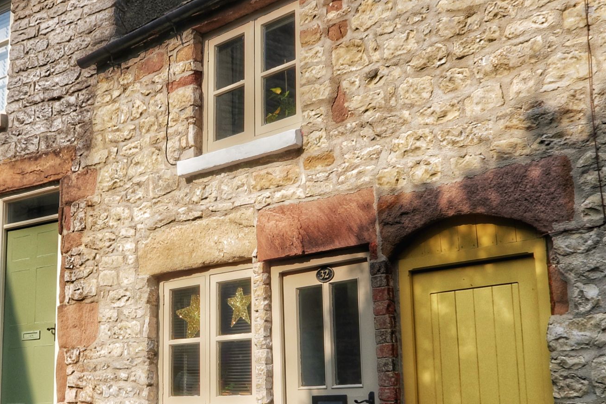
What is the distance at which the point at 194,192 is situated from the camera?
6.98 m

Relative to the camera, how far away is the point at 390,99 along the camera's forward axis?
5.82 meters

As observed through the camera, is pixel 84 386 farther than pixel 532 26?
Yes

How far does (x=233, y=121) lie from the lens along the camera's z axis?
277 inches

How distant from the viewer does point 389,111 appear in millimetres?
5807

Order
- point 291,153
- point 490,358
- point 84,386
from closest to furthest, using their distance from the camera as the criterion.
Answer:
point 490,358 → point 291,153 → point 84,386

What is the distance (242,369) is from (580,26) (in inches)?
132

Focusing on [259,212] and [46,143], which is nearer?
[259,212]

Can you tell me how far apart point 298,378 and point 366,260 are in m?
1.01

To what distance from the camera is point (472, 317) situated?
5.31 meters

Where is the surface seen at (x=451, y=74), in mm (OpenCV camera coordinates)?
(916, -793, 5538)

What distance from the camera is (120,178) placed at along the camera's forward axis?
7682 mm

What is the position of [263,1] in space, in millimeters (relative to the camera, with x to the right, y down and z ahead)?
(-316, -1573, 6810)

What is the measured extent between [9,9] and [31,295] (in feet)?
11.2

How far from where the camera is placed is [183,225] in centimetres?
698

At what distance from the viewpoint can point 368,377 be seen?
18.8ft

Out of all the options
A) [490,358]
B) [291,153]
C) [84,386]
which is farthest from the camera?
[84,386]

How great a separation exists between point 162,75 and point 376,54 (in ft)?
7.60

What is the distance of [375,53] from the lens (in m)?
5.97

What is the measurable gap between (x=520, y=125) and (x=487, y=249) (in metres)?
0.74

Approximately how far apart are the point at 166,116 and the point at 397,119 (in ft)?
7.93

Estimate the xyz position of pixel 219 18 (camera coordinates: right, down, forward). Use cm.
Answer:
(-69, -151, 710)
